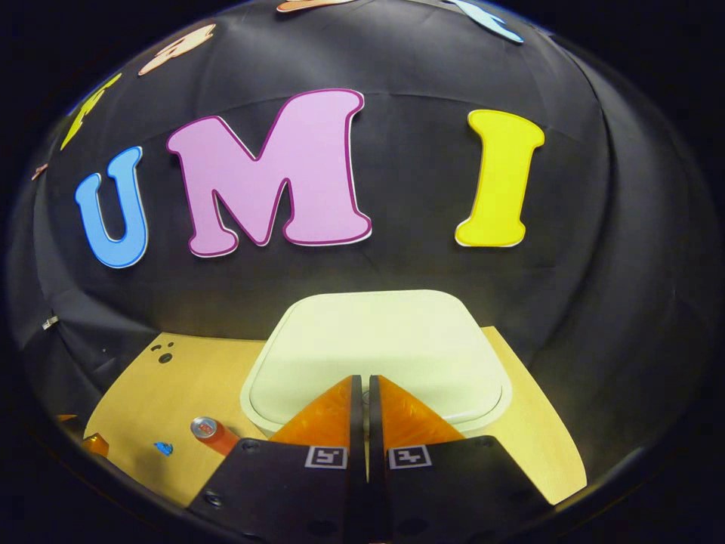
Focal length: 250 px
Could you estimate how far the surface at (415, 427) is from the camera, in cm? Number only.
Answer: 8.7
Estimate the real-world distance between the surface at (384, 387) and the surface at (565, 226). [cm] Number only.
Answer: 54.2
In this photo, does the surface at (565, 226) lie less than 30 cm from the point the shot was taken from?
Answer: No.
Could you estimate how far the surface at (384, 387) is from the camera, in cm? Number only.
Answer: 13.0
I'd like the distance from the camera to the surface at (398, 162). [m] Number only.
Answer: 0.337
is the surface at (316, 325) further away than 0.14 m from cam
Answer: Yes.
